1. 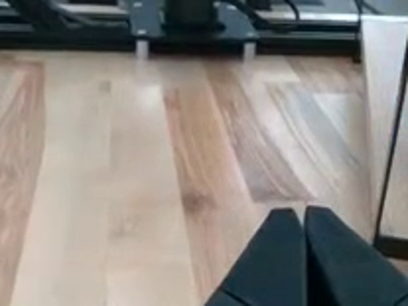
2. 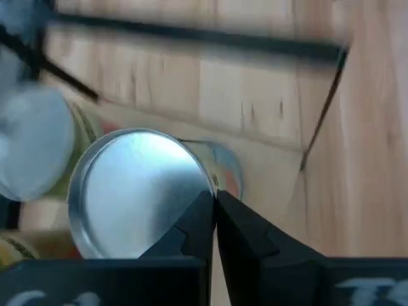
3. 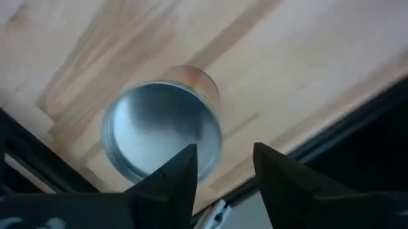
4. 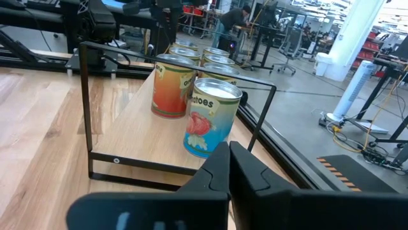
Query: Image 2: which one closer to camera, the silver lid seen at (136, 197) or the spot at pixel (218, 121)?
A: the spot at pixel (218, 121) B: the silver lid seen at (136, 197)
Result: B
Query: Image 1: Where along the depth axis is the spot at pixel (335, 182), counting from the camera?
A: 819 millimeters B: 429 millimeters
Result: B
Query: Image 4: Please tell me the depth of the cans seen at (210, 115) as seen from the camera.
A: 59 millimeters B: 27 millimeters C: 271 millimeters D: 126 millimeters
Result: C
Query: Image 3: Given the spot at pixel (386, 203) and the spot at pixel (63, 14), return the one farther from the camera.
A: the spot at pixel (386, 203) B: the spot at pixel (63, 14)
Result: B
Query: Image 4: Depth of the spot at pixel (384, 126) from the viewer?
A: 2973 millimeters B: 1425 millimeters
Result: A
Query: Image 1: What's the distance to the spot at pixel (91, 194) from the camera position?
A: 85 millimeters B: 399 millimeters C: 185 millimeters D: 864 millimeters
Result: B
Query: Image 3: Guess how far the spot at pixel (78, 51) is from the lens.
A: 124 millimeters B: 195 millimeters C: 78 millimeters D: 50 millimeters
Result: B
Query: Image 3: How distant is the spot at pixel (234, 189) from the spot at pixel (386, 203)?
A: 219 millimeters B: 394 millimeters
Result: A
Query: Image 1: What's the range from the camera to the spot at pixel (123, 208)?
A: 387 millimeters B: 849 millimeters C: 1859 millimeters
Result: A
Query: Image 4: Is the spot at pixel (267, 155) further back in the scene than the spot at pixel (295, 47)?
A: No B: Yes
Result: A
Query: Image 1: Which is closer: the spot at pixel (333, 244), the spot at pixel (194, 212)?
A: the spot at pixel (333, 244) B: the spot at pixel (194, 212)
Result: A
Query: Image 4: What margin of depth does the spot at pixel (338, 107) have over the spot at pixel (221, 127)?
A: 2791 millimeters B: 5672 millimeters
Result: A
